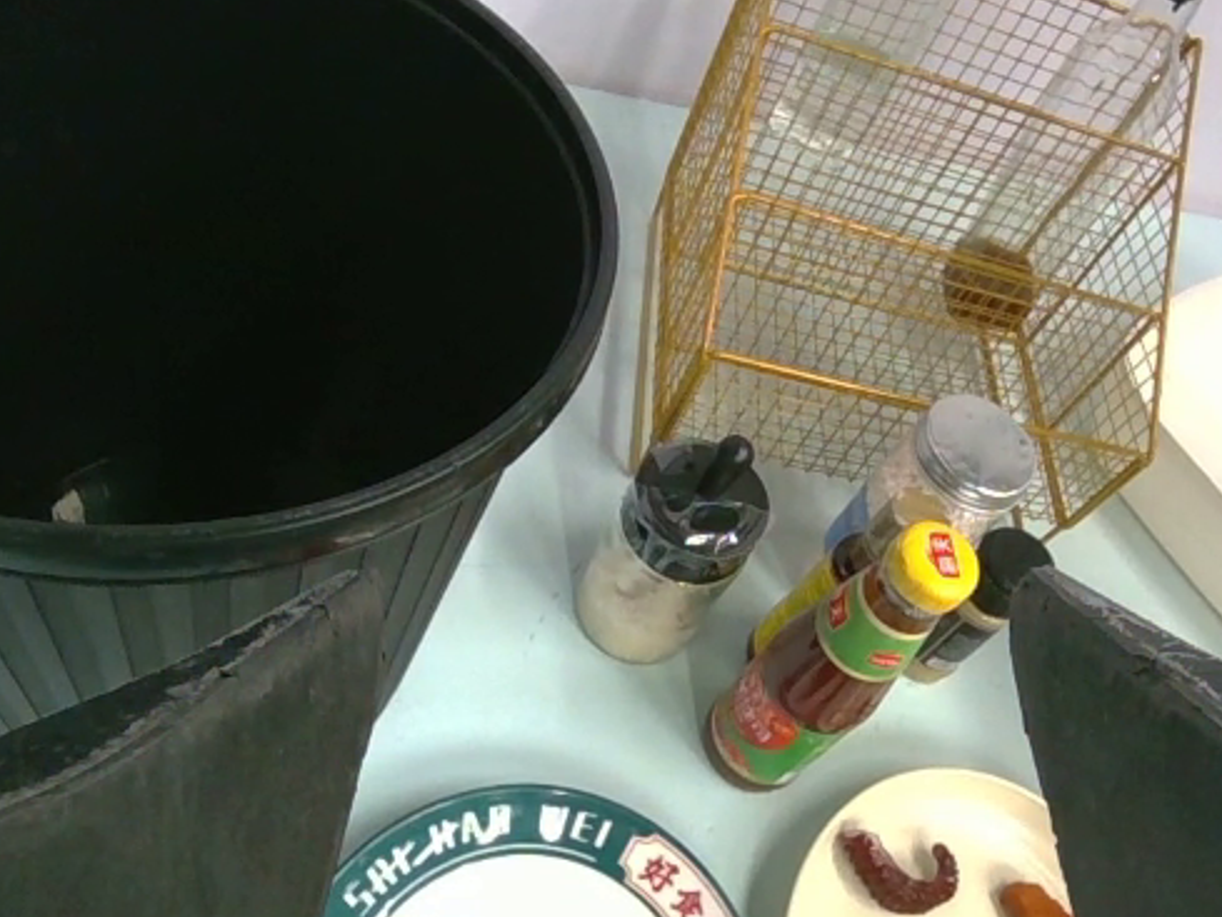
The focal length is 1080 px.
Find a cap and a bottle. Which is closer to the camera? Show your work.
Cap: pixel (930, 560), depth ≈ 38.5 cm
Bottle: pixel (805, 695), depth ≈ 44.6 cm
Compare the depths: 38.5 < 44.6
Closer to the camera: cap
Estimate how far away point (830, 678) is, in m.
0.432
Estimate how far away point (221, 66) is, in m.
0.365
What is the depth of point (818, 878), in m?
0.490
